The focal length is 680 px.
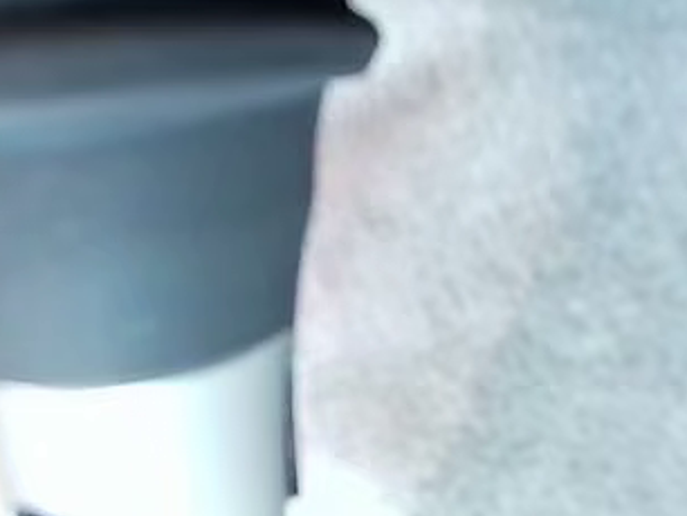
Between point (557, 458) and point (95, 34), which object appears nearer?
point (95, 34)

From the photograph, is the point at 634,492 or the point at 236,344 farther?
the point at 634,492

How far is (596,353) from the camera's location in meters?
0.099

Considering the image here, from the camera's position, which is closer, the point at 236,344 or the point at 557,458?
the point at 236,344

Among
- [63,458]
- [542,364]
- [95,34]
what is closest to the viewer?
[95,34]

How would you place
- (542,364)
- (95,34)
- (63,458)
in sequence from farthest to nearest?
(542,364) → (63,458) → (95,34)

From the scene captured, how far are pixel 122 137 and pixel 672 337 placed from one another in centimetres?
8.3

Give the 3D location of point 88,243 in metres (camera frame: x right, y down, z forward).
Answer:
(-0.023, -0.001, 0.063)

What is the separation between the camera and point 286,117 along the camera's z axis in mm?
62

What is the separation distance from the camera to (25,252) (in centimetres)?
6.4

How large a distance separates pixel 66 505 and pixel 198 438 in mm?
15

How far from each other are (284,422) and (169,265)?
2.8cm

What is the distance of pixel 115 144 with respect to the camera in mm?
58

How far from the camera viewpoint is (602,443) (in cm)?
9.5

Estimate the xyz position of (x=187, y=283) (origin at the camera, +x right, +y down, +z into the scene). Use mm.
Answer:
(-15, 2, 67)

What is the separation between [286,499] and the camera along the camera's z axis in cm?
8.9

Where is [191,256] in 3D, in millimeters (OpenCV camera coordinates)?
(-14, 0, 65)

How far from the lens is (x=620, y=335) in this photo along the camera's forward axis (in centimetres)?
9.9

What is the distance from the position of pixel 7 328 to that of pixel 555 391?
0.070m

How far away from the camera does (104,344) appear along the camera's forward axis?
68mm

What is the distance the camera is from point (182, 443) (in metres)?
0.075
